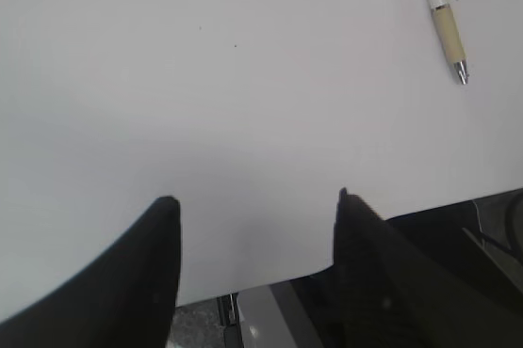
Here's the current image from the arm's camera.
forward gap from fingertips along the gripper's axis to the beige pen at pixel x=448, y=38 ... 20.8 cm
wrist-cam TCP alignment to the beige pen at pixel x=448, y=38 ... right by 12.9 cm and up by 0.4 cm
